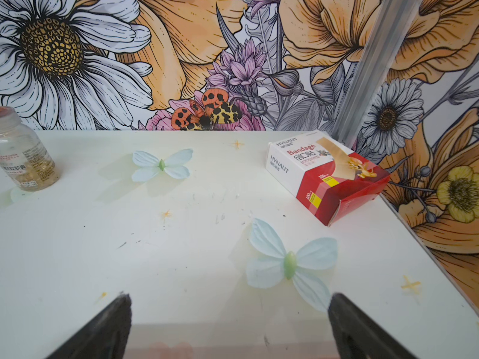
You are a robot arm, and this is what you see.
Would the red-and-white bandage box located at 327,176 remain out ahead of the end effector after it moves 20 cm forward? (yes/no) No
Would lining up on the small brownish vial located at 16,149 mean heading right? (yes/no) No
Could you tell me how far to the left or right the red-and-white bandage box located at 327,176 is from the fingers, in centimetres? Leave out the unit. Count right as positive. 12.1
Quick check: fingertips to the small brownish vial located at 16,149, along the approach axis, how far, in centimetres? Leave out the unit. 17.8
